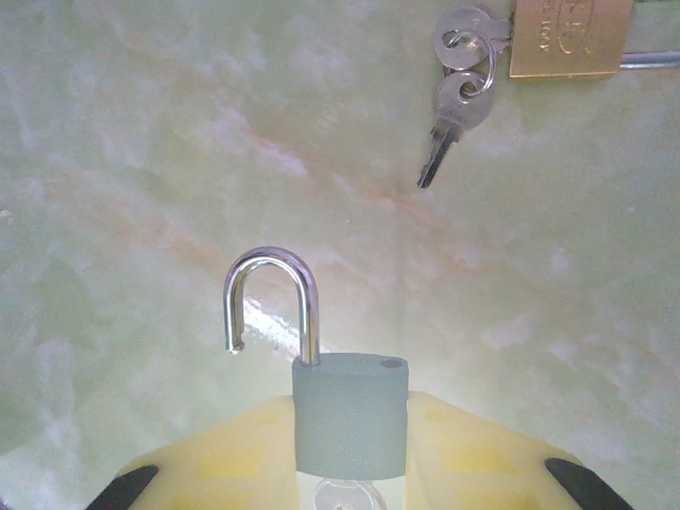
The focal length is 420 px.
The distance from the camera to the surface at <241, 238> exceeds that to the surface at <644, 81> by three centimetres.
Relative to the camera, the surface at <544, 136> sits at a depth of eleven centimetres.
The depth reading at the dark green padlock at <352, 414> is eight centimetres.
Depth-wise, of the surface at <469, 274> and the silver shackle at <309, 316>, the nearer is the silver shackle at <309, 316>.
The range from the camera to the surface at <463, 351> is twelve centimetres.
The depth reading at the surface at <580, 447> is eleven centimetres.
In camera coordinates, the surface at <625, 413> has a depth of eleven centimetres.
